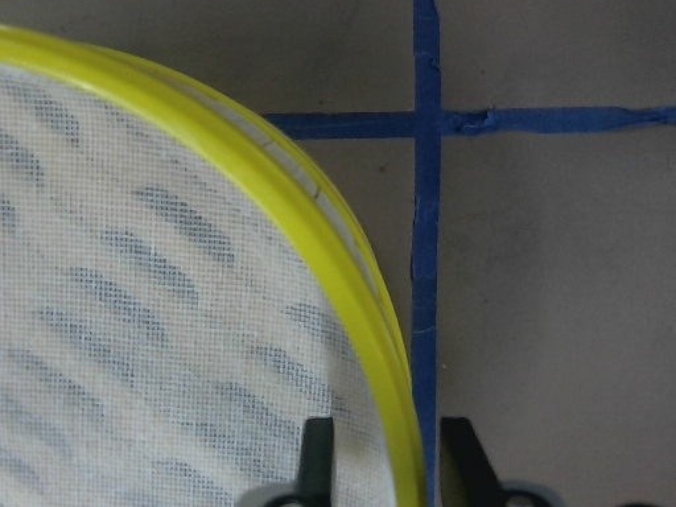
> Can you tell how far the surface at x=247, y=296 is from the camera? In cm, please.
I'd estimate 16.5 centimetres.
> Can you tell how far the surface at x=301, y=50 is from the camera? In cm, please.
I'd estimate 23.1 centimetres.
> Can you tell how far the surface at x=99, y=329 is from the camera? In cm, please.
I'd estimate 17.1 centimetres.
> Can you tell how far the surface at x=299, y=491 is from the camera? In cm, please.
I'd estimate 12.3 centimetres.
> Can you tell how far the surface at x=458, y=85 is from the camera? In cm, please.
I'd estimate 23.3 centimetres.
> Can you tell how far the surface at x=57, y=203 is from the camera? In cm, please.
I'd estimate 16.2 centimetres.
